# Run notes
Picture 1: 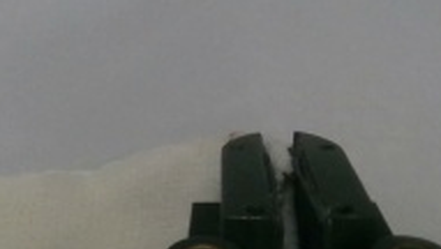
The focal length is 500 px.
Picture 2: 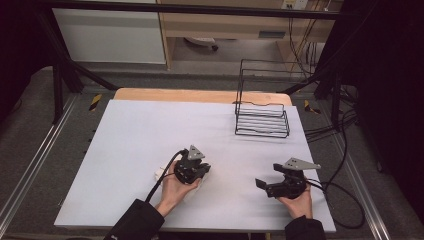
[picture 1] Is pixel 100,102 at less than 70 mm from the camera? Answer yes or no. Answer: no
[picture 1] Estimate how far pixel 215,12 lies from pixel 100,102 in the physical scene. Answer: around 54 mm
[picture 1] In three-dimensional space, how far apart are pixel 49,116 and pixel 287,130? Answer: around 73 mm
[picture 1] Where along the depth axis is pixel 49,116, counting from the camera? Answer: around 152 mm
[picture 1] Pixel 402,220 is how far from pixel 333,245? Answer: around 75 mm
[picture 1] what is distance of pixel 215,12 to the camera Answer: around 180 mm
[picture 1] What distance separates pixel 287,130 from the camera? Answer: around 156 mm
